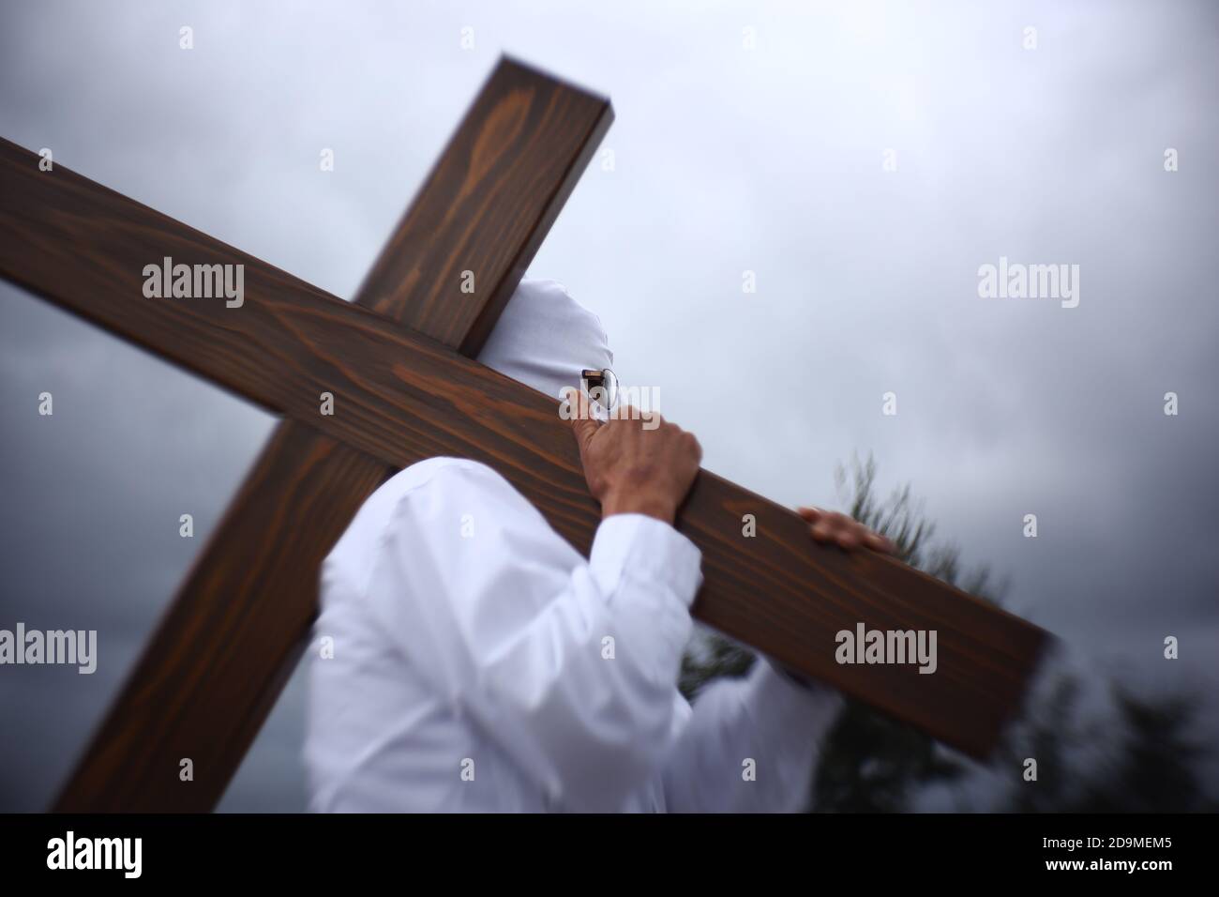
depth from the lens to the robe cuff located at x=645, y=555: 34 inches
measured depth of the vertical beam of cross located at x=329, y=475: 36 inches
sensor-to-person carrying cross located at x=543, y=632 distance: 32 inches
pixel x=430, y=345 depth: 38 inches
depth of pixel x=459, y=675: 32 inches
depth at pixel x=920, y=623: 36 inches
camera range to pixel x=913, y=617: 36 inches
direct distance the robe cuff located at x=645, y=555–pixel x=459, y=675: 7 inches
